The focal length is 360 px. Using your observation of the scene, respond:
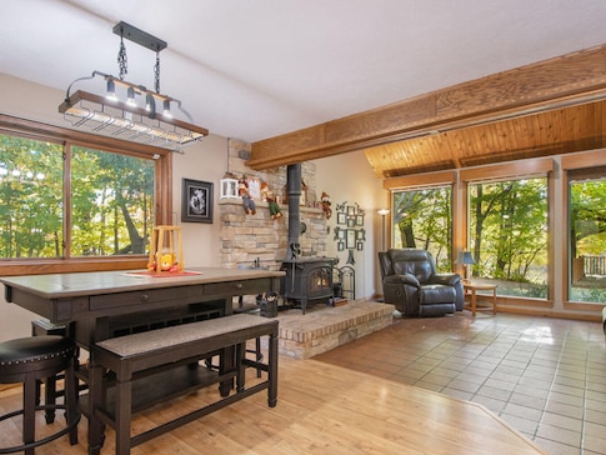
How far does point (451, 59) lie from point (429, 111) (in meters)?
0.54

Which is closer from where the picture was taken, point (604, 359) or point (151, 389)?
point (151, 389)

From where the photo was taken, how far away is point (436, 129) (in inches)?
124

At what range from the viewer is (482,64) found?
261 centimetres

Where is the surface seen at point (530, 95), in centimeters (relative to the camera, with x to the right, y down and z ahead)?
(158, -91, 259)

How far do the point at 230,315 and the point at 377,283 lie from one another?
16.3 ft

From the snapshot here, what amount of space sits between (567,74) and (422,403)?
2.42 meters

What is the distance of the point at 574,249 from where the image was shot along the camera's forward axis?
5574 millimetres

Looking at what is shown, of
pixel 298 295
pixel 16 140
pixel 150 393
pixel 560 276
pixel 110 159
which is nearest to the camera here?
pixel 150 393

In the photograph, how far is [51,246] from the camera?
9.99 ft

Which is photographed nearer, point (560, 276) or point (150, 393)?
point (150, 393)

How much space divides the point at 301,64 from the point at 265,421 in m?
2.44

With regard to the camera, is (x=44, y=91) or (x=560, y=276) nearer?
(x=44, y=91)

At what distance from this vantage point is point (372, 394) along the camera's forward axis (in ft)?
8.84

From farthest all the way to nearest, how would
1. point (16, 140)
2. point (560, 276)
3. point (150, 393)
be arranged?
point (560, 276)
point (16, 140)
point (150, 393)

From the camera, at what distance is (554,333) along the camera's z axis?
4.62m

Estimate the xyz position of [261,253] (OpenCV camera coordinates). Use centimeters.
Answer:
(-53, 33, 460)

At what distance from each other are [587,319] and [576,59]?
14.4 ft

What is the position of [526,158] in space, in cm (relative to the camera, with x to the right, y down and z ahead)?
(355, -109, 589)

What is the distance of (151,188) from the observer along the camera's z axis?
376 centimetres

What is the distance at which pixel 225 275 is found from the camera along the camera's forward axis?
2.40 meters

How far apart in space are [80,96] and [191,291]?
1192 mm

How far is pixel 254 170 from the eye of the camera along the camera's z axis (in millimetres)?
4642
